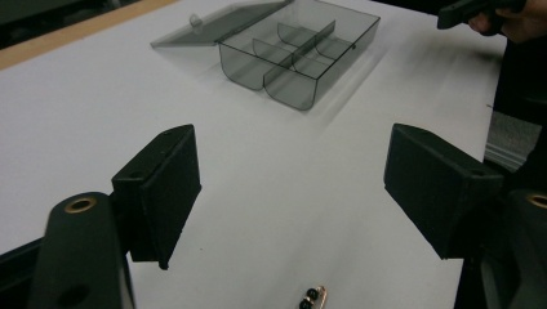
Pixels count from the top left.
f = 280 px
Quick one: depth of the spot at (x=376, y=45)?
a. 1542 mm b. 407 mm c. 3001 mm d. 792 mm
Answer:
b
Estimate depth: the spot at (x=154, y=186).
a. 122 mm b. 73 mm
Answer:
b
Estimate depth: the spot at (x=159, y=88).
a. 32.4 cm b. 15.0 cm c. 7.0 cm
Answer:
a
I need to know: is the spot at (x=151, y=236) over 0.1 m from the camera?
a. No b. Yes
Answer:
a
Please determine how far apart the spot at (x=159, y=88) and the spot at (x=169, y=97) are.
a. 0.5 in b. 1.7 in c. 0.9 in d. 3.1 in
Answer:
c
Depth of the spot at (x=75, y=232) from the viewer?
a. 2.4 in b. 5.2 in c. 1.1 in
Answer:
a
